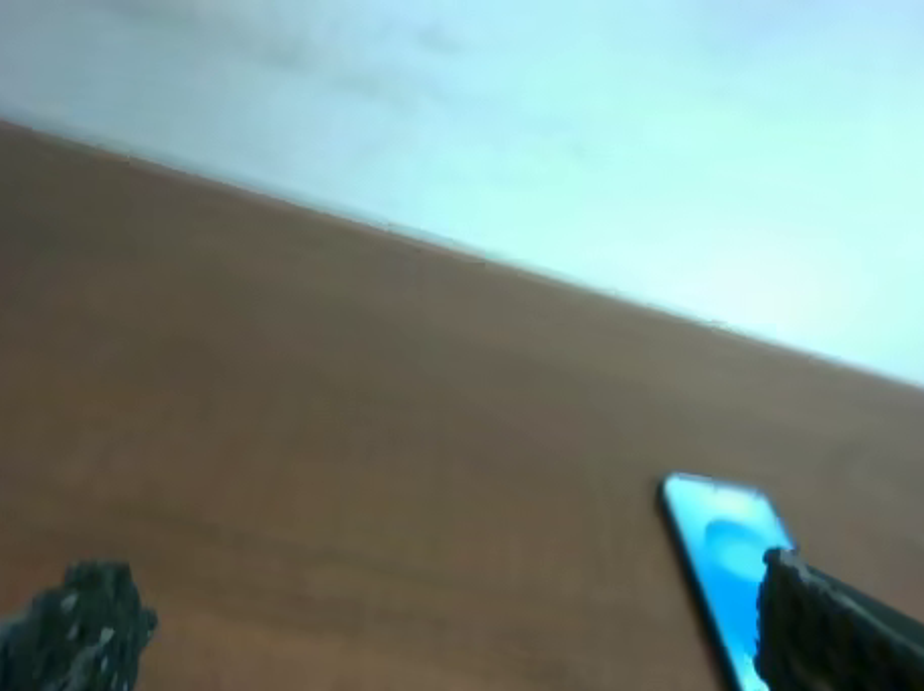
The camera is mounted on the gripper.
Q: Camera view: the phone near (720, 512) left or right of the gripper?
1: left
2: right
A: 2
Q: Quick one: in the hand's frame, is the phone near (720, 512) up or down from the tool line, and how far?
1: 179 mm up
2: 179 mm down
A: 2
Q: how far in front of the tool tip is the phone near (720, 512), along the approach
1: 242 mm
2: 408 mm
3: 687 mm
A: 1
